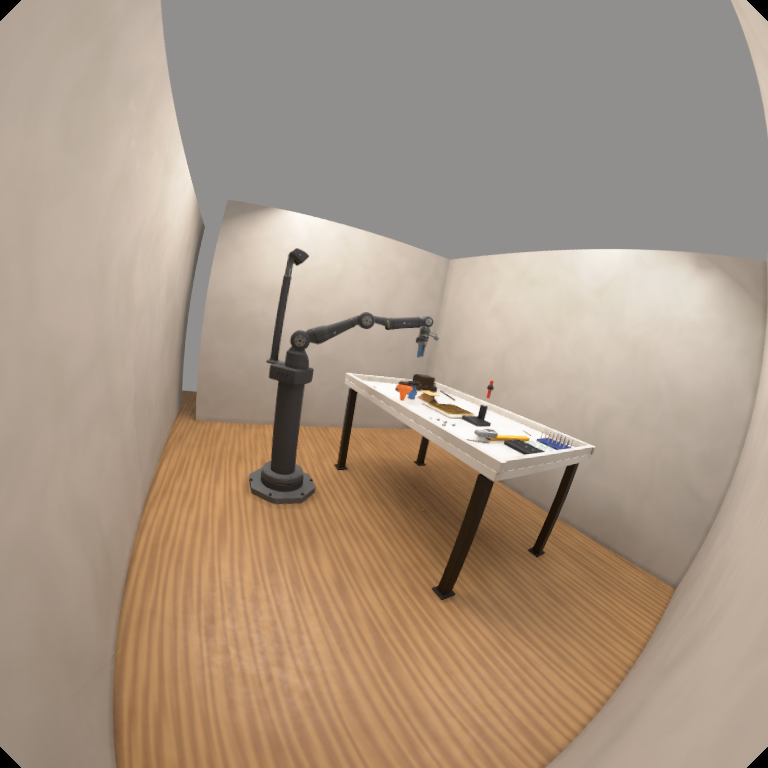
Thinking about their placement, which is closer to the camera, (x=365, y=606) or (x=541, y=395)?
(x=365, y=606)

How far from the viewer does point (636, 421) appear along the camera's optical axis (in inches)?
67.57

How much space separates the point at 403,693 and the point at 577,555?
1.555 m

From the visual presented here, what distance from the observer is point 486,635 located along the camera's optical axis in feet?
3.437

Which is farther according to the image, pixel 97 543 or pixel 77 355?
pixel 97 543

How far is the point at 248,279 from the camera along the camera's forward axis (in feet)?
9.014

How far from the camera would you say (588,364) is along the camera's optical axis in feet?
6.907

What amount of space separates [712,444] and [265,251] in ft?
12.834

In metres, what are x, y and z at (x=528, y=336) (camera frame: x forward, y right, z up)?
(2.649, 1.304, 0.428)

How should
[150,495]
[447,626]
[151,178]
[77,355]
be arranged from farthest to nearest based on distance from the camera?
1. [150,495]
2. [447,626]
3. [151,178]
4. [77,355]

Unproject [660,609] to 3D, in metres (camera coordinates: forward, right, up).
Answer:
(1.024, 1.643, -1.340)

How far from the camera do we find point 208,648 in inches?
29.27

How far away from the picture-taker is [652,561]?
1387mm

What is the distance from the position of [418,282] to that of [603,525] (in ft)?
10.224

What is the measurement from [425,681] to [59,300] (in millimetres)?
1652

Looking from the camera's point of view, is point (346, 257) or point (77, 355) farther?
point (346, 257)

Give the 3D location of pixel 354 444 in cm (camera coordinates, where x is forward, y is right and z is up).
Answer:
(314.7, -29.6, -60.7)

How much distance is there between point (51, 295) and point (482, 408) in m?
1.966

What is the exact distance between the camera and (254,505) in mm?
1761

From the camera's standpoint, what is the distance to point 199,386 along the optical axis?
9.050 feet

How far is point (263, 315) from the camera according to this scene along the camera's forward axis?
2.903m

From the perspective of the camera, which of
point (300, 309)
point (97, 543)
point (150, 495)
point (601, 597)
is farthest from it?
point (300, 309)

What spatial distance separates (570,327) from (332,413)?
2.551 metres
